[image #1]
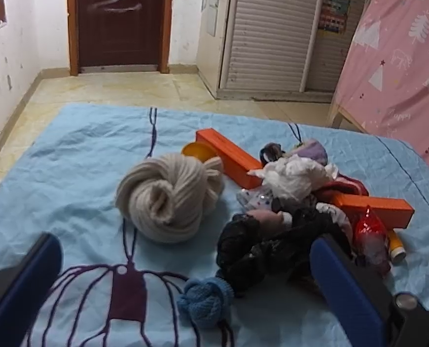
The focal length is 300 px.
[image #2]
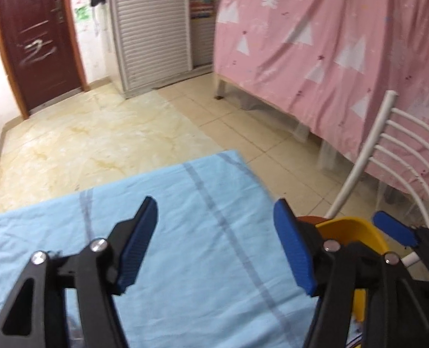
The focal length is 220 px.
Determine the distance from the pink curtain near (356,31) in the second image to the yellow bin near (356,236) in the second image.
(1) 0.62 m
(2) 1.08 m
2
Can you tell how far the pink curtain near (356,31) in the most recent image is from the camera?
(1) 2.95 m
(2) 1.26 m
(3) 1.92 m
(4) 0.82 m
4
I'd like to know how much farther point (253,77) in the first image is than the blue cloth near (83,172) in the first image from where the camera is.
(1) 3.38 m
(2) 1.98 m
2
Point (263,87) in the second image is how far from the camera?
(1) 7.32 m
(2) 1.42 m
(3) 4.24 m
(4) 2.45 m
2
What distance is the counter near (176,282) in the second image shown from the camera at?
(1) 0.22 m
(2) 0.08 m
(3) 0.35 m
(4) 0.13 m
1
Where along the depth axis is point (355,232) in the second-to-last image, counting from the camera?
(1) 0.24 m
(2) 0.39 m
1
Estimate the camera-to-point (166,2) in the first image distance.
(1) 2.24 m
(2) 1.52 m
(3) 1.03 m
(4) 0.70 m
1
